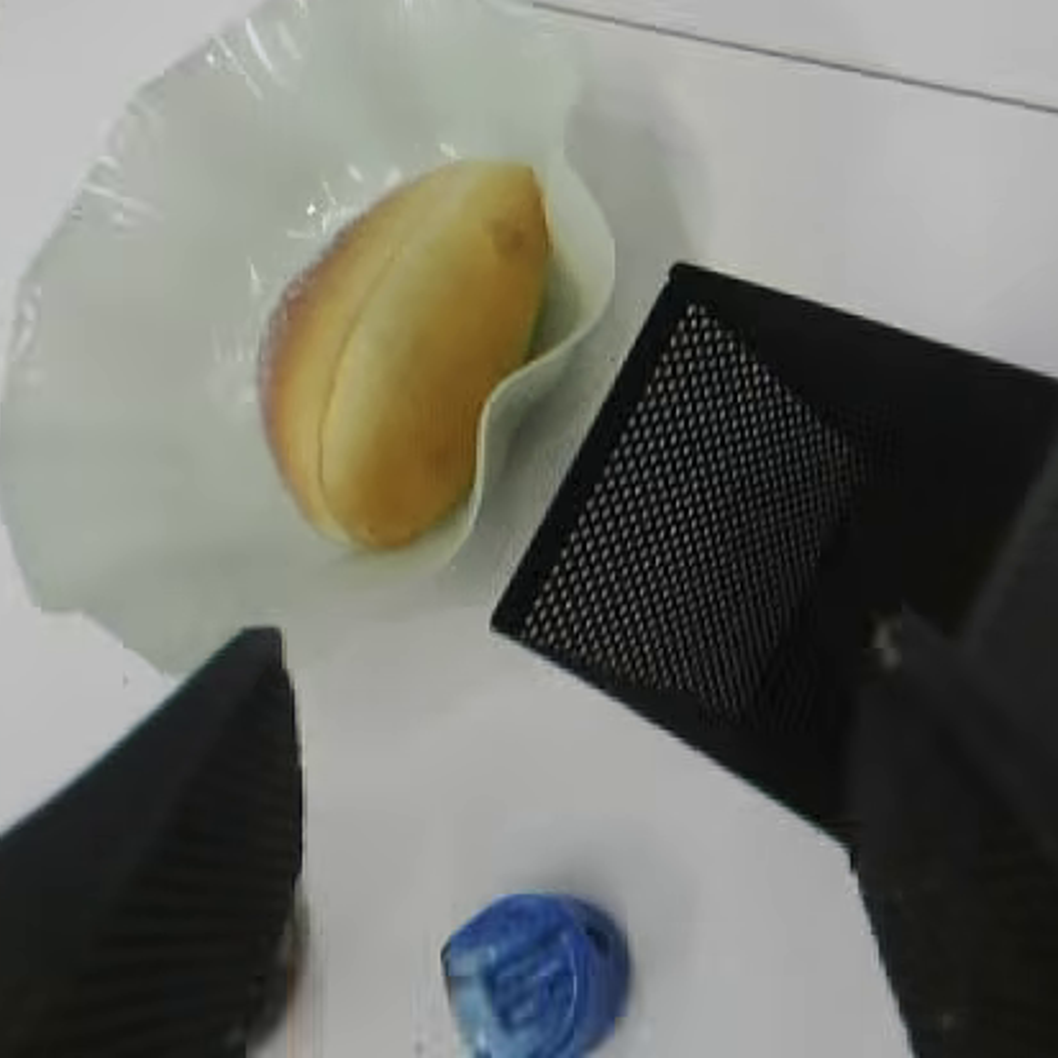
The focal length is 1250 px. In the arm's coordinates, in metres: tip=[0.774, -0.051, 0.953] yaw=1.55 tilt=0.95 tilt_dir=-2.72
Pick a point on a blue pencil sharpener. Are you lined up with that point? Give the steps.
Blue pencil sharpener: at (536, 972)
Going straight down, the gripper lands at: (981, 796)
Error right in the image ≈ -0.097 m
Error up in the image ≈ -0.032 m
Image right, in the arm's axes = (cos(yaw), sin(yaw)) = (cos(1.55), sin(1.55)) = (0.021, 1.000)
Image up, in the arm's axes = (-sin(yaw), cos(yaw)) = (-1.000, 0.021)
Move = error right × image right + error up × image up = -0.097 × (0.021, 1.000) + (-0.032) × (-1.000, 0.021) = (0.030, -0.098) m
Goal = tip + move = (0.774, -0.051) + (0.030, -0.098) = (0.804, -0.149) m
Length of the move = √(0.030² + (-0.098)²) = 0.102 m
Lined up (within 0.02 m)? 0.102 ≥ 0.02, so no
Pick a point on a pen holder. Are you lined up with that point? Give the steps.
Pen holder: at (780, 523)
Going straight down, the gripper lands at: (981, 796)
Error right in the image ≈ -0.026 m
Error up in the image ≈ 0.053 m
Image right, in the arm's axes = (cos(yaw), sin(yaw)) = (cos(1.55), sin(1.55)) = (0.021, 1.000)
Image up, in the arm's axes = (-sin(yaw), cos(yaw)) = (-1.000, 0.021)
Move = error right × image right + error up × image up = -0.026 × (0.021, 1.000) + 0.053 × (-1.000, 0.021) = (-0.054, -0.025) m
Goal = tip + move = (0.774, -0.051) + (-0.054, -0.025) = (0.720, -0.076) m
Length of the move = √((-0.054)² + (-0.025)²) = 0.060 m
Lined up (within 0.02 m)? 0.060 ≥ 0.02, so no
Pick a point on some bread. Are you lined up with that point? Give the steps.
Bread: at (398, 354)
Going straight down, the gripper lands at: (981, 796)
Error right in the image ≈ -0.111 m
Error up in the image ≈ 0.104 m
Image right, in the arm's axes = (cos(yaw), sin(yaw)) = (cos(1.55), sin(1.55)) = (0.021, 1.000)
Image up, in the arm's axes = (-sin(yaw), cos(yaw)) = (-1.000, 0.021)
Move = error right × image right + error up × image up = -0.111 × (0.021, 1.000) + 0.104 × (-1.000, 0.021) = (-0.106, -0.109) m
Goal = tip + move = (0.774, -0.051) + (-0.106, -0.109) = (0.668, -0.160) m
Length of the move = √((-0.106)² + (-0.109)²) = 0.152 m
Lined up (within 0.02 m)? 0.152 ≥ 0.02, so no
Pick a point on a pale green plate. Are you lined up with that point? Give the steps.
Pale green plate: at (142, 418)
Going straight down, the gripper lands at: (981, 796)
Error right in the image ≈ -0.247 m
Error up in the image ≈ 0.130 m
Image right, in the arm's axes = (cos(yaw), sin(yaw)) = (cos(1.55), sin(1.55)) = (0.021, 1.000)
Image up, in the arm's axes = (-sin(yaw), cos(yaw)) = (-1.000, 0.021)
Move = error right × image right + error up × image up = -0.247 × (0.021, 1.000) + 0.130 × (-1.000, 0.021) = (-0.135, -0.244) m
Goal = tip + move = (0.774, -0.051) + (-0.135, -0.244) = (0.639, -0.295) m
Length of the move = √((-0.135)² + (-0.244)²) = 0.279 m
Lined up (within 0.02 m)? 0.279 ≥ 0.02, so no
